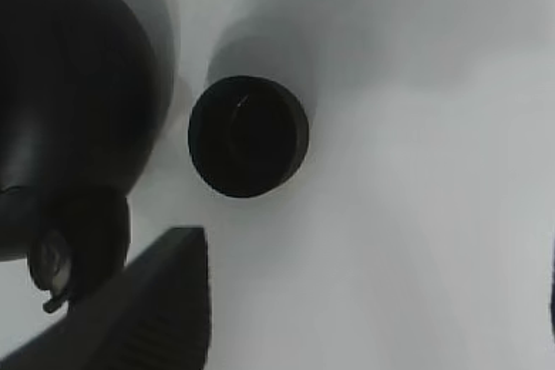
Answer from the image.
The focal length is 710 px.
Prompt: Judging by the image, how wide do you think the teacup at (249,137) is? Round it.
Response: About 0.05 m

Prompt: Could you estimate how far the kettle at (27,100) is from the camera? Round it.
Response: About 0.26 m

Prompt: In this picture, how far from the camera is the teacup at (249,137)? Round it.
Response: About 0.31 m

